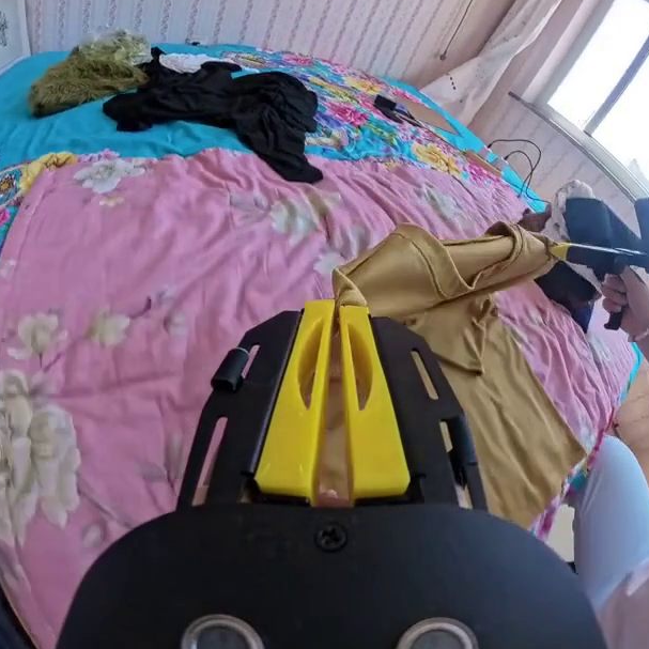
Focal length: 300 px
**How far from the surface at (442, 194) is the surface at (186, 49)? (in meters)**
I get 1.46 meters.

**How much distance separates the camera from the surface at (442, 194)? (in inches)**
Approximately 31 inches.

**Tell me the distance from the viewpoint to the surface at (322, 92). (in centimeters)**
The camera is 104 centimeters from the surface at (322, 92).

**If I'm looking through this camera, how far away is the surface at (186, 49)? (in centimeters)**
That's 102 centimeters.

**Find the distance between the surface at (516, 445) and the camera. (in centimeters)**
Approximately 43 centimeters.

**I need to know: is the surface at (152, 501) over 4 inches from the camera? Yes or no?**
yes

